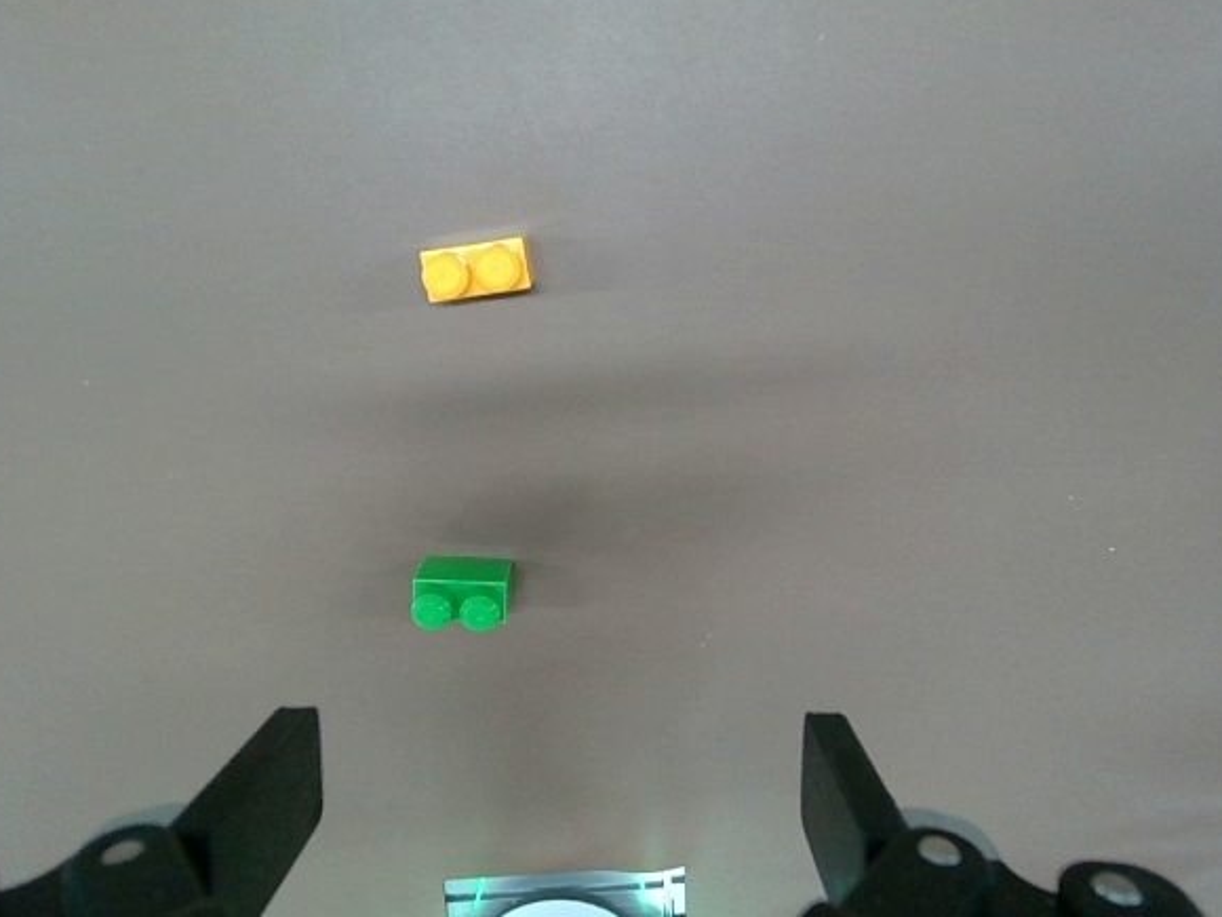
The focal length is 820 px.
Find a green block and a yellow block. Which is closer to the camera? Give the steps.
Green block: pixel (464, 589), depth ≈ 53.8 cm
Yellow block: pixel (481, 268), depth ≈ 48.2 cm
Depths: 48.2 < 53.8
Answer: yellow block
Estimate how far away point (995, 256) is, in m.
0.53
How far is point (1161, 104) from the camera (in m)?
0.51
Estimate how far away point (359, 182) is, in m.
0.51
